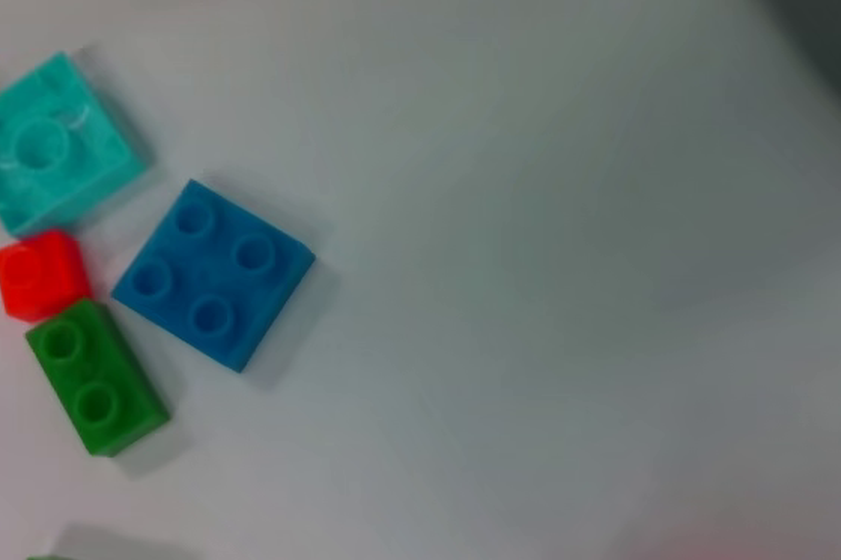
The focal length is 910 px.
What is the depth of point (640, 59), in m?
0.214
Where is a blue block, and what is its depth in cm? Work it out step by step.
Pixel: (215, 273)
Edges: (151, 236), (277, 313)
Apparent size = √((277 - 151)² + (313 - 236)²) = 148 px
Actual size ≈ 3.2 cm
Distance = focal length · actual size / apparent size = 910 · 3.2 / 148 = 19.7 cm
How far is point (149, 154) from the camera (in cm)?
21.5
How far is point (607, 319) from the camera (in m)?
0.200
